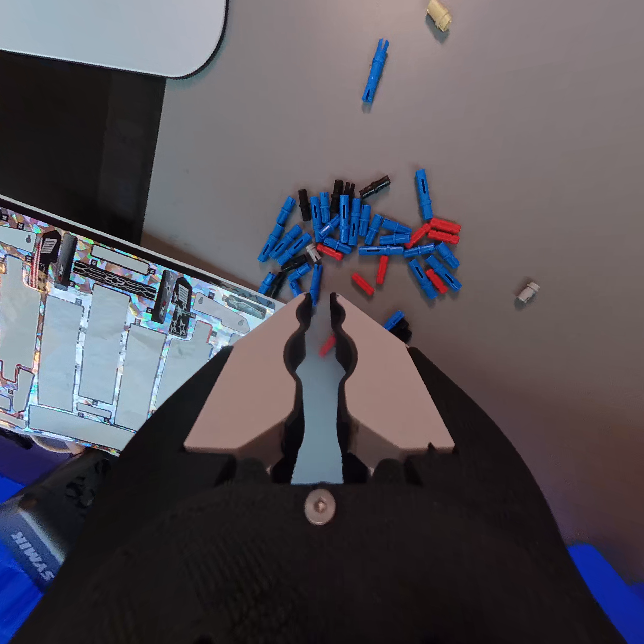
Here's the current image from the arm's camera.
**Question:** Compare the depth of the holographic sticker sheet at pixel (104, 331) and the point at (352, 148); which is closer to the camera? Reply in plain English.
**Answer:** In the comparison between the holographic sticker sheet at pixel (104, 331) and the point at (352, 148), the closer to the camera is the point at (352, 148).

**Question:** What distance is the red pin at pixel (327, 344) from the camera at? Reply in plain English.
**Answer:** Seen from the camera, the red pin at pixel (327, 344) lies at a depth of 0.165 meters.

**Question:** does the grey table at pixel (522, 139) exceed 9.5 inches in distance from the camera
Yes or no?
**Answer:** No.

